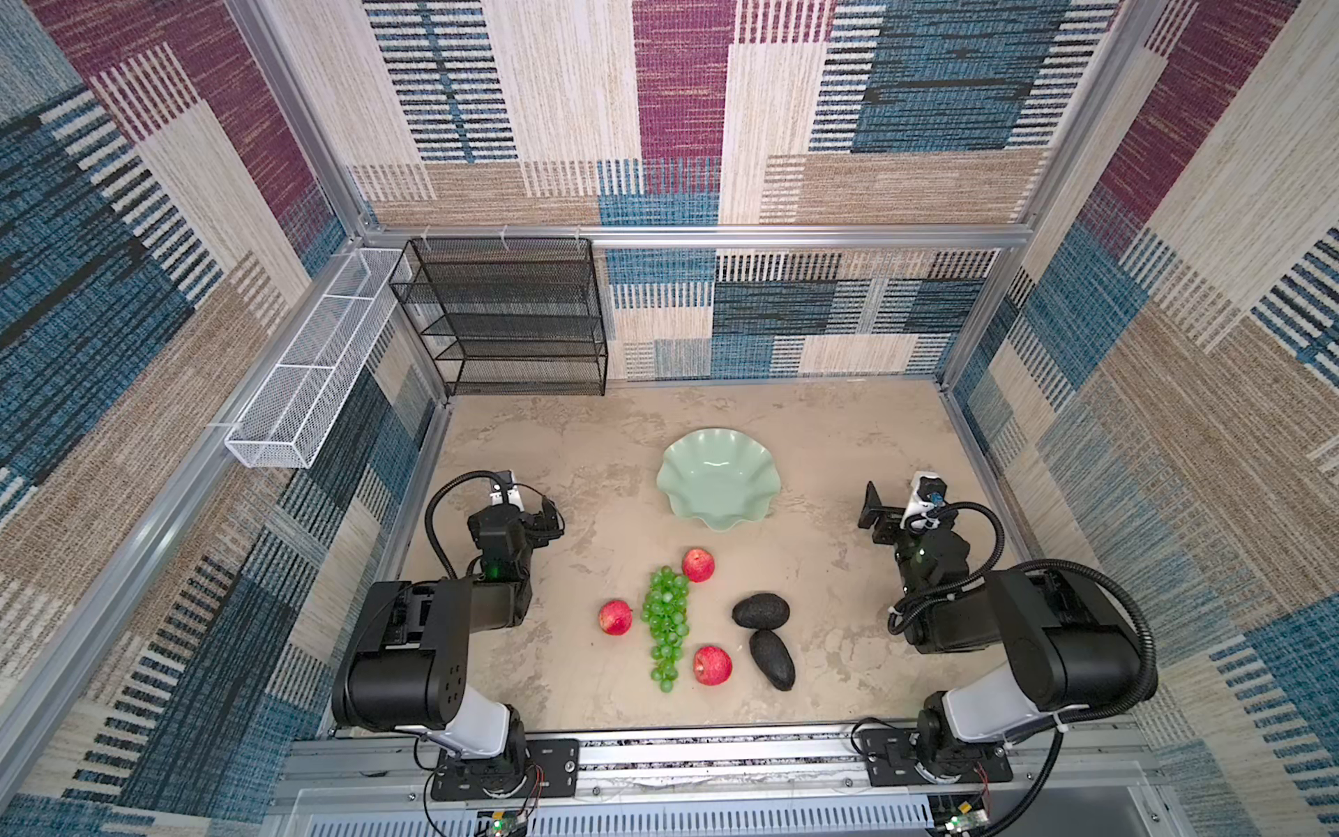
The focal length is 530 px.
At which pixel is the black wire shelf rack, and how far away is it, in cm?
(496, 317), 112.9 cm
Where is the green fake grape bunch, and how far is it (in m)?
(666, 608), 0.851 m
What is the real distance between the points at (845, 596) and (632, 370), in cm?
67.1
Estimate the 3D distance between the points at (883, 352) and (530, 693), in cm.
100.4
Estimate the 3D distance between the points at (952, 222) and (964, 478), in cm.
49.4
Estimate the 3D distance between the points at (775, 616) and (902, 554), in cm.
21.5
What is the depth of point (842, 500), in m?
1.03
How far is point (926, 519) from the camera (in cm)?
76.9
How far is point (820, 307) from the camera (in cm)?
113.0
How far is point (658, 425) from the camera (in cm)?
116.0
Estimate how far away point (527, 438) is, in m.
1.15
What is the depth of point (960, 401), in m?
1.23
